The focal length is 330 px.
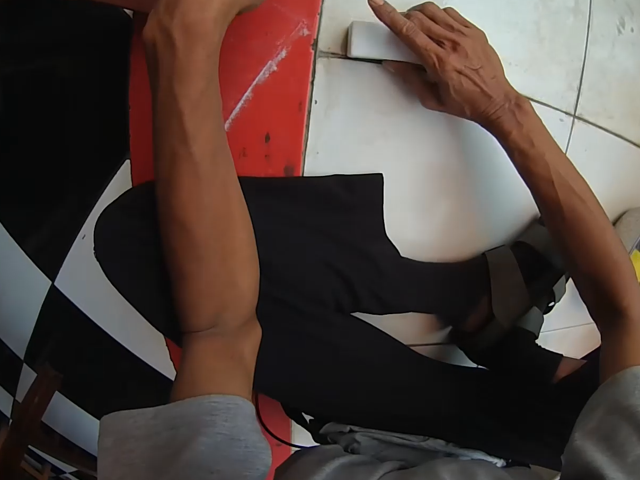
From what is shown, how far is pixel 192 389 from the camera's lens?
20.1cm

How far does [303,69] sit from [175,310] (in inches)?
9.66

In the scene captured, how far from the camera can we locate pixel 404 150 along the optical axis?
339 millimetres

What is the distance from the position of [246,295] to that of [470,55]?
0.902 ft

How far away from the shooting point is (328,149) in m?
0.342

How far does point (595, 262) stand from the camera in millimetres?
225

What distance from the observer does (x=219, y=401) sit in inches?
7.54

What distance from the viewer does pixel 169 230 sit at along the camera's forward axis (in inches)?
8.14

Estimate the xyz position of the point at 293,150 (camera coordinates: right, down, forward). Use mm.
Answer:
(-28, -91, 328)

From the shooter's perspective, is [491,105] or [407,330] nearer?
[491,105]

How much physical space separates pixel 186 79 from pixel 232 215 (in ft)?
0.319

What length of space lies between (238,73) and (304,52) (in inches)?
2.67

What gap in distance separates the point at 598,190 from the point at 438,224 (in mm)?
292

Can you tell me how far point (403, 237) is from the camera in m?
0.376

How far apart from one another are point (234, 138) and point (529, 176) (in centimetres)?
29.6

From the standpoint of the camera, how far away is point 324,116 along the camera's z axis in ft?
1.064

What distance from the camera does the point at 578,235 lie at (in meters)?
0.236

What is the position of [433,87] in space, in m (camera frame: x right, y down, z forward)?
(0.104, -0.144, 0.269)

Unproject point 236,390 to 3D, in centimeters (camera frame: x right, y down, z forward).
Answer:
(-6.2, 10.8, 21.3)
